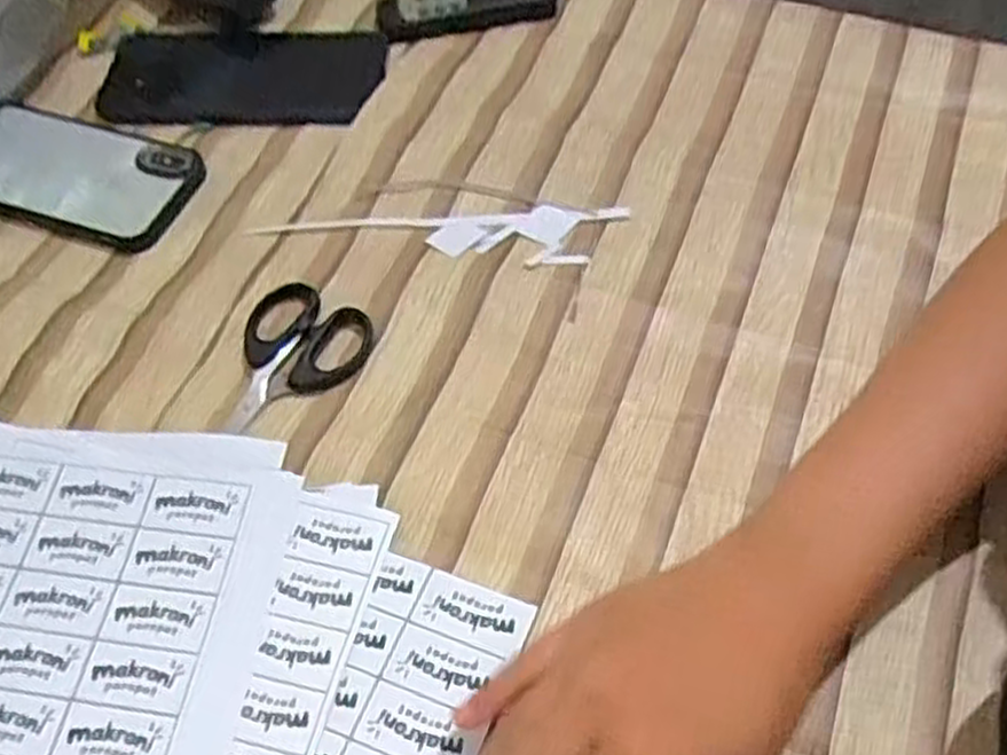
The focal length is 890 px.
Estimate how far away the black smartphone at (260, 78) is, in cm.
54.3
